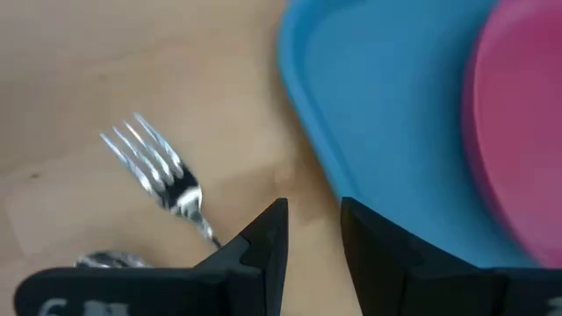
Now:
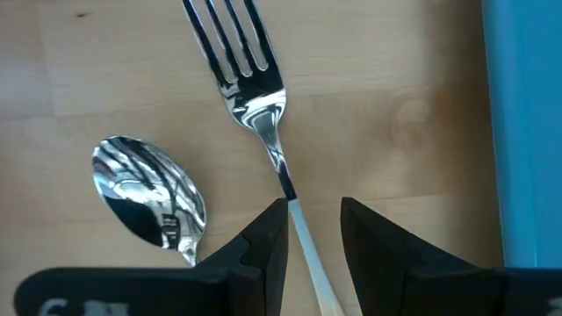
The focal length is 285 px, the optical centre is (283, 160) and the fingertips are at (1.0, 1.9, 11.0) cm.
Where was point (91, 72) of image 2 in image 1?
[51, 212]
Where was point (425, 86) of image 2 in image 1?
[287, 157]
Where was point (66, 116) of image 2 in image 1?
[34, 253]
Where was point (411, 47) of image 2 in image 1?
[270, 137]
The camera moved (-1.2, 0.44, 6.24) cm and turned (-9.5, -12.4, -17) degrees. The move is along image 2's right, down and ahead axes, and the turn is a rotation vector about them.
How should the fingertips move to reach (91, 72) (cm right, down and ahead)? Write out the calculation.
Same point in image 1: (51, 212)
Lens distortion: small
Without the rotation = (51, 212) rotated by (9.5, 12.4, 17) degrees = (141, 109)
Disparity in x = 141 − 91 = 50 px
Pixels from centre = 141 − 283 = -142 px
Depth = (focal length × move right − pixels from centre × move ahead) / disparity = (285 × (-1.2) − (-142) × 6.24) / 50 = (-342 − (-886.08)) / 50 = 544.08 / 50 = 10.9 cm
Right of the camera = (x − centre x) × depth / focal length = (91 − 283) × 10.9 / 285 = -7.3 cm
Down from the camera = (y − centre y) × depth / focal length = (72 − 160) × 10.9 / 285 = -3.4 cm
Offset = (right, down, depth) − fingertips = (-7.3, -3.4, 10.9) − (1.0, 1.9, 11.0) = (-8.3, -5.3, -0.1) cm
Between the fingers? no
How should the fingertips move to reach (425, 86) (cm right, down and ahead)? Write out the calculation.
Same point in image 1: (287, 157)
Lens distortion: small
Without the rotation = (287, 157) rotated by (9.5, 12.4, 17) degrees = (358, 120)
Disparity in x = 358 − 425 = -67 px
Pixels from centre = 358 − 283 = 75 px
Depth = (focal length × move right − pixels from centre × move ahead) / disparity = (285 × (-1.2) − 75 × 6.24) / (-67) = (-342 − 468) / (-67) = -810 / (-67) = 12.1 cm
Right of the camera = (x − centre x) × depth / focal length = (425 − 283) × 12.1 / 285 = 6.0 cm
Down from the camera = (y − centre y) × depth / focal length = (86 − 160) × 12.1 / 285 = -3.1 cm
Offset = (right, down, depth) − fingertips = (6.0, -3.1, 12.1) − (1.0, 1.9, 11.0) = (5.0, -5.0, 1.1) cm
Between the fingers? no
